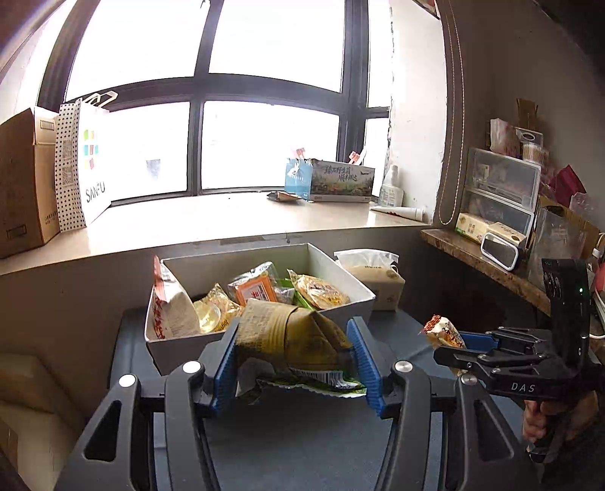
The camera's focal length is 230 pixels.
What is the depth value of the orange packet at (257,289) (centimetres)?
Somewhere near 34.7 centimetres.

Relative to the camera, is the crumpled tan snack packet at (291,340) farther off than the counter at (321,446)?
no

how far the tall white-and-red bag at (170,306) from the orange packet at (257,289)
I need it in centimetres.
Estimated: 14.4 centimetres.

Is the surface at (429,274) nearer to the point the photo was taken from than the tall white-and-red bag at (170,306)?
no

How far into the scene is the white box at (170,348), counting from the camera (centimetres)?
Roughly 19.9 centimetres from the viewpoint.

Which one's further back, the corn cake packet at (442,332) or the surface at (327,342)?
That's the corn cake packet at (442,332).

